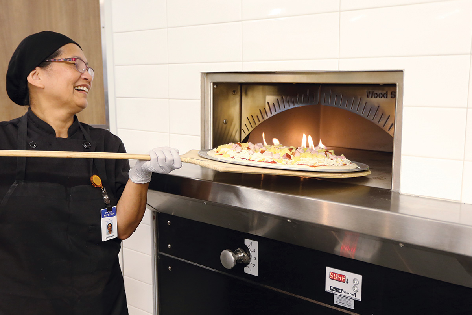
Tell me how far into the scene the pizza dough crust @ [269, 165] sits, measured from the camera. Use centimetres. 146.5 centimetres
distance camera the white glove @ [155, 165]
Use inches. 58.8 inches
